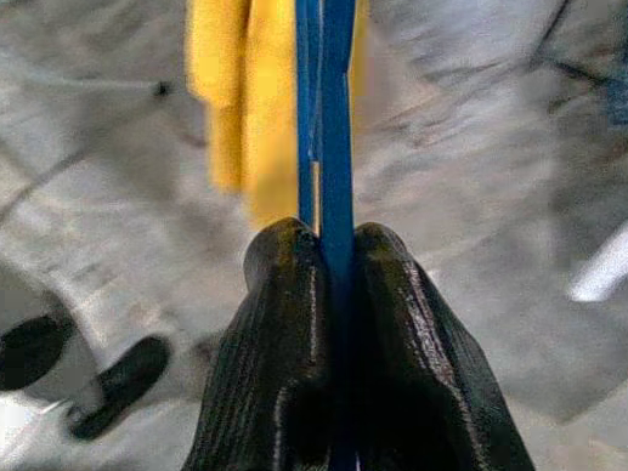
Operator: What's farther from the viewpoint: the point at (x=153, y=40) or the point at (x=37, y=437)?
A) the point at (x=153, y=40) B) the point at (x=37, y=437)
Robot: A
Operator: At what distance from the camera does the point at (x=230, y=228) appear?
A) 35.3 centimeters B) 54.7 centimeters C) 84.8 centimeters
Robot: C
Operator: Depth estimate for the point at (x=191, y=304), please.
A) 43.4 centimeters B) 13.1 centimeters C) 23.8 centimeters D) 79.1 centimeters
Robot: D
Operator: From the point at (x=153, y=40), how far is the point at (x=191, y=304)?
A) 210.3 centimeters B) 89.9 centimeters C) 58.8 centimeters D) 137.5 centimeters
Robot: C
